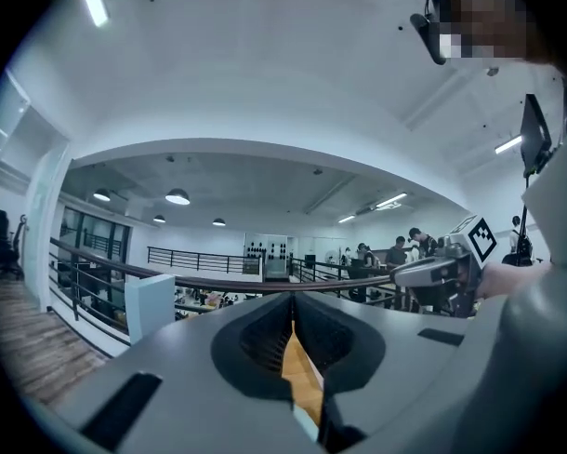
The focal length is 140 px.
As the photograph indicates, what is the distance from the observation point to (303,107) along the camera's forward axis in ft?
4.154

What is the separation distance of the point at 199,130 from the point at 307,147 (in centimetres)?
100.6

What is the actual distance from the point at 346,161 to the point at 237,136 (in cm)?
106.7

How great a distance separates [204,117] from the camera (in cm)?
105.6

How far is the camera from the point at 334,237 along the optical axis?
5.993 meters

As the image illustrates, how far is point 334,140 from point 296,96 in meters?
0.763

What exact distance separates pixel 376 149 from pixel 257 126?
1.385 meters

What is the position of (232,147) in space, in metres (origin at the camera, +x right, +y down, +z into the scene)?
(-0.471, -0.729, 1.155)

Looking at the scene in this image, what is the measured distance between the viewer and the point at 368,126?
4.653 ft

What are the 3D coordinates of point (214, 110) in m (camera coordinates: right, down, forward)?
(-0.708, -1.166, 1.089)

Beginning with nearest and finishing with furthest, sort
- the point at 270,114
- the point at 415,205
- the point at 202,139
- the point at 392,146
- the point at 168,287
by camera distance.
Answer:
the point at 168,287 → the point at 202,139 → the point at 270,114 → the point at 392,146 → the point at 415,205

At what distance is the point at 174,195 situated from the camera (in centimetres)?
233.9

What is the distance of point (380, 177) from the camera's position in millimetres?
1447

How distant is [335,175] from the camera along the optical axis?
3.732 m

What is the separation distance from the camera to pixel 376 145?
137.1 cm

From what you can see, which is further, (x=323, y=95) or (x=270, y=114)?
(x=323, y=95)

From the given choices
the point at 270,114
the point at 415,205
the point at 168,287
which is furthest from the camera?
the point at 415,205

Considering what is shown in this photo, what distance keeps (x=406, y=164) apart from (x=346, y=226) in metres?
4.935

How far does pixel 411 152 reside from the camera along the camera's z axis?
154.1 cm

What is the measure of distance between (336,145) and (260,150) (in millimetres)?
757

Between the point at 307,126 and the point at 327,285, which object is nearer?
the point at 327,285

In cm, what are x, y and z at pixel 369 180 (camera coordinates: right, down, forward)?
(257.3, -141.1, 368.4)

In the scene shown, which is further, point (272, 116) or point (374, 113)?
point (374, 113)
